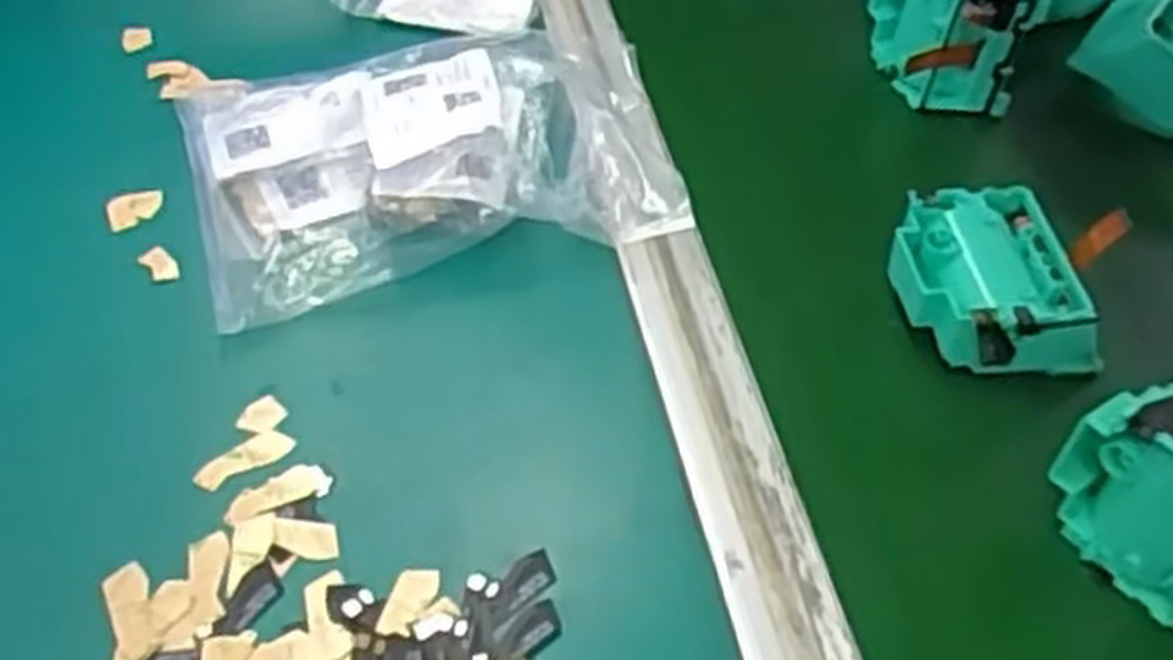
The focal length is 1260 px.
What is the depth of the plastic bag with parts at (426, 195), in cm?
56.1
